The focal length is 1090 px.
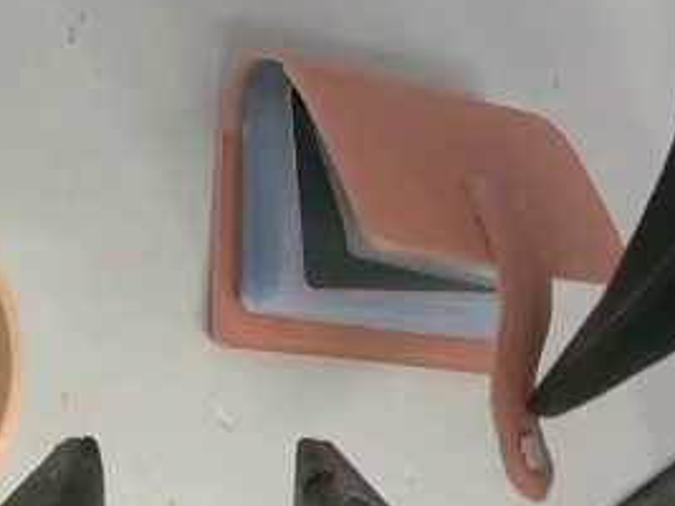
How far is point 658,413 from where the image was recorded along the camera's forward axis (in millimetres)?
402

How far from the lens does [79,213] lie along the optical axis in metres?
0.267

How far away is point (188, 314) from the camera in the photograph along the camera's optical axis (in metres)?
0.283

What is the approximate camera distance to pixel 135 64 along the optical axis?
11.12 inches

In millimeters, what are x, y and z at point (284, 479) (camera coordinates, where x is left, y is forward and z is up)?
(15, 296, -62)

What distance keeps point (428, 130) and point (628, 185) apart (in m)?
0.139

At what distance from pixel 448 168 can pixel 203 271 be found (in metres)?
0.069

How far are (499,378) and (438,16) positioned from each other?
13.6 centimetres

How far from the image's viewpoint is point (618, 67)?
1.343 ft

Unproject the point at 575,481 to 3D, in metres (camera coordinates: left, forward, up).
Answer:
(-0.078, 0.371, -0.077)

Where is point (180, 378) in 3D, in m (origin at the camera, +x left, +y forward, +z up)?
(0.041, 0.280, -0.033)

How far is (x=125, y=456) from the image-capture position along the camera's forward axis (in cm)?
26.7

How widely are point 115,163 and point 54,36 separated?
3.4cm

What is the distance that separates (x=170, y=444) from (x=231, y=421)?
0.020 meters

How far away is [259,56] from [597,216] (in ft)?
0.339

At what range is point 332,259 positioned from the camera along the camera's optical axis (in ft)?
0.931

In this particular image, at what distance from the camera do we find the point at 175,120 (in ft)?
0.945

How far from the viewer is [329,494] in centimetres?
11.9
